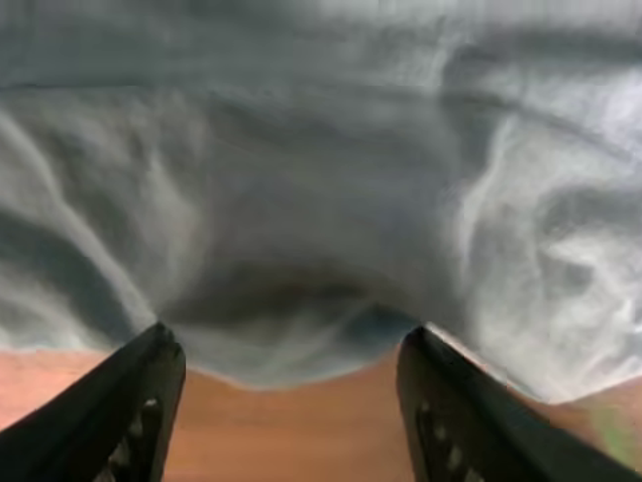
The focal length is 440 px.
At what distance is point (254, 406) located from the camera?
0.466 feet

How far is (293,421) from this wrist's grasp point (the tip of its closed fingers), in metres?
0.058

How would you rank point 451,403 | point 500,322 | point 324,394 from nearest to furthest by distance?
point 451,403 < point 500,322 < point 324,394

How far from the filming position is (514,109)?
74 mm

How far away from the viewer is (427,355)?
8.0 cm

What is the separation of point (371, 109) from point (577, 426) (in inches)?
5.27

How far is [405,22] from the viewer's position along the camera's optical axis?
6.9 cm

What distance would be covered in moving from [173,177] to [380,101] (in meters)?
0.040

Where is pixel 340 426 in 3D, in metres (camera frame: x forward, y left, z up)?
(0.148, -0.006, -0.063)

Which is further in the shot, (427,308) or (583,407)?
(583,407)

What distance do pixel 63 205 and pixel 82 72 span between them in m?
0.027

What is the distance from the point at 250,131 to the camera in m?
0.076

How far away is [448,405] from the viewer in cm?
6.5

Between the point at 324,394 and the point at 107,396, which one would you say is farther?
the point at 324,394

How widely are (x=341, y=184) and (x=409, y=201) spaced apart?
1.3cm

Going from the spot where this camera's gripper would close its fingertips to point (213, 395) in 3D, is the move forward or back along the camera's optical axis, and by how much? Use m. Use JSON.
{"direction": "forward", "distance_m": 0.044}

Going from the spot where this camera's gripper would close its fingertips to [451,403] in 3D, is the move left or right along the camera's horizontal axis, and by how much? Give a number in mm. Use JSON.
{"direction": "right", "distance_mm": 26}

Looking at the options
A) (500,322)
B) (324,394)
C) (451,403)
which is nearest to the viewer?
(451,403)

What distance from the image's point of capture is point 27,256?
8.9 centimetres

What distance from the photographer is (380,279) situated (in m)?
0.091

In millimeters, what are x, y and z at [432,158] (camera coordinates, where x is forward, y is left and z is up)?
(77, -19, 14)

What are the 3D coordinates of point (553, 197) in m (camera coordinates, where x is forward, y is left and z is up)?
(0.079, -0.041, 0.008)

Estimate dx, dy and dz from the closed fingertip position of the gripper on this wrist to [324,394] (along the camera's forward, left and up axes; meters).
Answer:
(0.044, -0.008, -0.014)

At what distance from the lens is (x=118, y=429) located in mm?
72

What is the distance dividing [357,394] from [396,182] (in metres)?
0.083

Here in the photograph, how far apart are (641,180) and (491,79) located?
32mm
